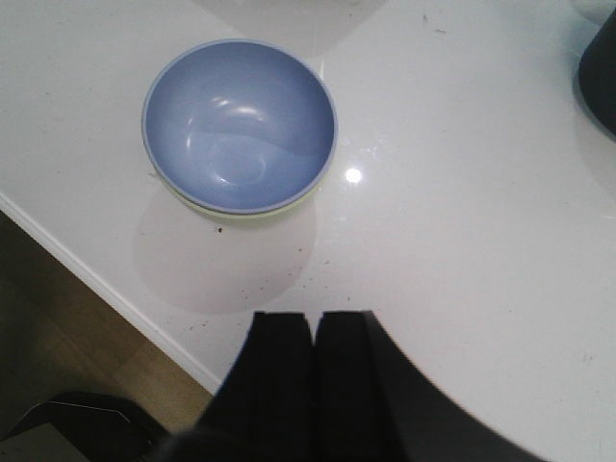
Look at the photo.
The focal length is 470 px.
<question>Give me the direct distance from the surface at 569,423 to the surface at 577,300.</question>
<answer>Approx. 3.6 inches.</answer>
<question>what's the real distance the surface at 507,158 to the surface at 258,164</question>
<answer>Approx. 8.7 inches.</answer>
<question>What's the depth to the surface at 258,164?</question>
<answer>Approx. 15.0 inches.</answer>
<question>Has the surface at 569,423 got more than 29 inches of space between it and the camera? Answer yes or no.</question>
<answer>No.</answer>
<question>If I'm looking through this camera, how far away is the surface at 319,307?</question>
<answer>Approx. 13.8 inches.</answer>
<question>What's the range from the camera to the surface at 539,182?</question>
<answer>Approx. 16.2 inches.</answer>
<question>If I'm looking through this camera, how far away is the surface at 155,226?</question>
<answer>Approx. 14.7 inches.</answer>
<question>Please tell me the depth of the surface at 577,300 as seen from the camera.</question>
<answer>Approx. 14.4 inches.</answer>
